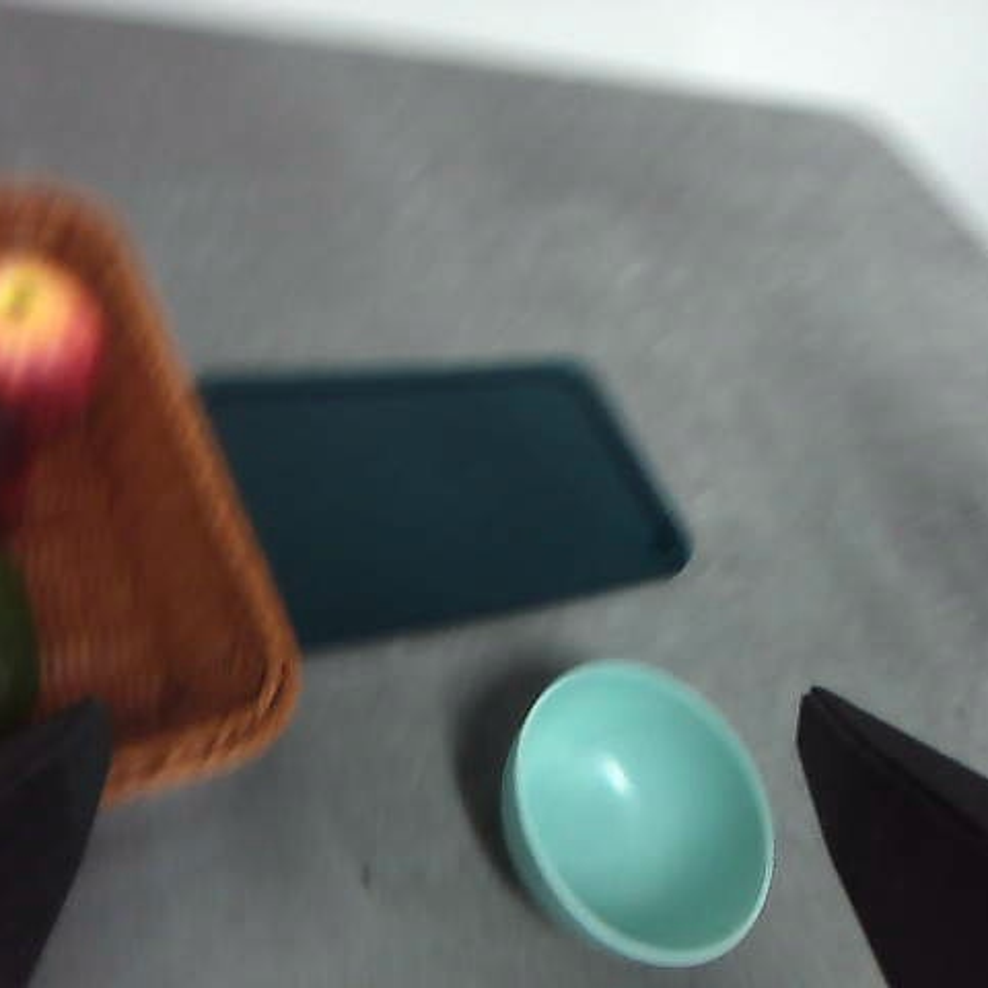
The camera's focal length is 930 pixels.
> Hey, how wide's the bowl at (639, 814)?
~12.1 centimeters
> The basket at (219, 620) — depth?
~36.7 centimeters
> I'm trying to tell which is farther from the camera, the tray at (433, 497) or the bowl at (639, 814).
the tray
